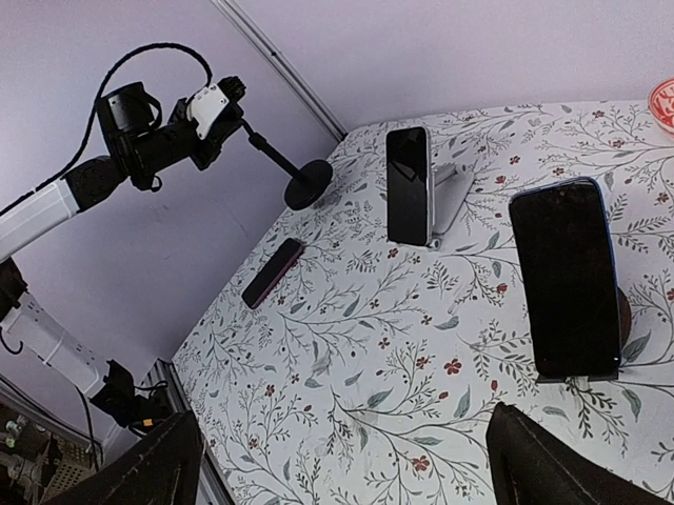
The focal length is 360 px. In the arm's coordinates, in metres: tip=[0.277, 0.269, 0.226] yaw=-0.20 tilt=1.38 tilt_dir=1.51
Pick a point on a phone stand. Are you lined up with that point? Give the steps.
Phone stand: at (626, 310)
Going straight down, the gripper lands at: (513, 498)
Gap right in the image ≈ 0.140 m
Gap up in the image ≈ 0.104 m
Image right, in the arm's axes = (cos(yaw), sin(yaw)) = (cos(-0.20), sin(-0.20)) = (0.980, -0.199)
Image up, in the arm's axes = (-sin(yaw), cos(yaw)) = (0.199, 0.980)
Move = gap right × image right + gap up × image up = 0.140 × (0.980, -0.199) + 0.104 × (0.199, 0.980) = (0.158, 0.074) m
New position = tip + move = (0.277, 0.269) + (0.158, 0.074) = (0.435, 0.343) m
Length of the move = √(0.158² + 0.074²) = 0.174 m
Lined up (within 0.02 m)? 0.174 ≥ 0.02, so no
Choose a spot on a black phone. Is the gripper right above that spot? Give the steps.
Black phone: at (408, 146)
Going straight down, the gripper lands at: (513, 498)
Gap right in the image ≈ 0.029 m, ignoring height (the point only appears left of the landing spot because of the viewpoint)
Gap up in the image ≈ 0.366 m
Image right, in the arm's axes = (cos(yaw), sin(yaw)) = (cos(-0.20), sin(-0.20)) = (0.980, -0.199)
Image up, in the arm's axes = (-sin(yaw), cos(yaw)) = (0.199, 0.980)
Move = gap right × image right + gap up × image up = 0.029 × (0.980, -0.199) + 0.366 × (0.199, 0.980) = (0.101, 0.353) m
New position = tip + move = (0.277, 0.269) + (0.101, 0.353) = (0.378, 0.622) m
Length of the move = √(0.101² + 0.353²) = 0.367 m
Lined up (within 0.02 m)? 0.367 ≥ 0.02, so no
